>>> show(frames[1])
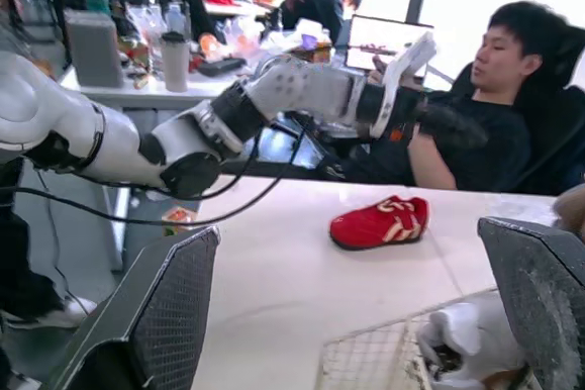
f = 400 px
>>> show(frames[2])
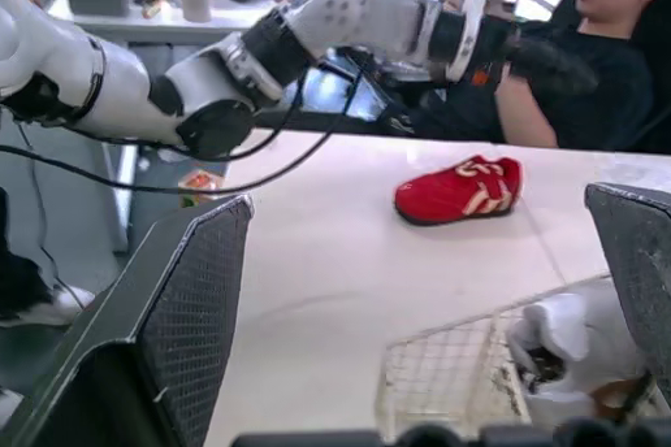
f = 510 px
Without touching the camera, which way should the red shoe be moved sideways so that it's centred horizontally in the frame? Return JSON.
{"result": "left"}
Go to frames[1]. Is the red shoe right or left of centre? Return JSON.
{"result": "right"}
